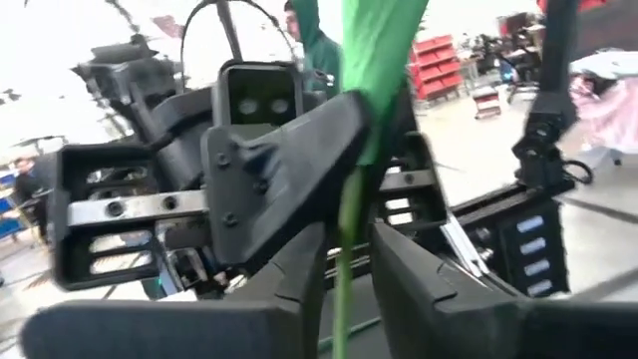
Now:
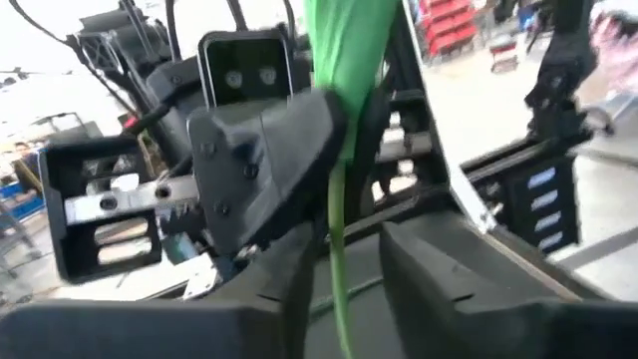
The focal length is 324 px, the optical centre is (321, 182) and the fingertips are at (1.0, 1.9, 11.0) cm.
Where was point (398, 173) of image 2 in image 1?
[396, 211]
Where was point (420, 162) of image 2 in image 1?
[419, 198]
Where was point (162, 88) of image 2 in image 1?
[169, 117]
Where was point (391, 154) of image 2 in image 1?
[392, 185]
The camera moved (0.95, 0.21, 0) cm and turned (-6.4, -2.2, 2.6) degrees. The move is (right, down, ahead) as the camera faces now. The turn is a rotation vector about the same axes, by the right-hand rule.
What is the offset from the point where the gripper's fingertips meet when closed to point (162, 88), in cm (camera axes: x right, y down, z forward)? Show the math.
In image 1: (169, 117)
Lens distortion: small
Corrected for the turn = (169, 117) rotated by (6.4, 2.2, -2.6) degrees = (176, 87)
Shift in x = 176 - 162 = 14 px
Pixels from centre = 176 - 321 = -145 px
Depth = (focal length * move right - pixels from centre * move ahead) / shift = (324 * 0.95 - (-145) * 0) / 14 = (307.8 - 0) / 14 = 307.8 / 14 = 22.0 cm
Right of the camera = (x - centre x) * depth / focal length = (162 - 321) * 22.0 / 324 = -10.8 cm
Down from the camera = (y - centre y) * depth / focal length = (88 - 182) * 22.0 / 324 = -6.4 cm
Offset = (right, down, depth) - fingertips = (-10.8, -6.4, 22.0) - (1.0, 1.9, 11.0) = (-11.8, -8.3, 11.0) cm
Is that point where the fingertips would close? no
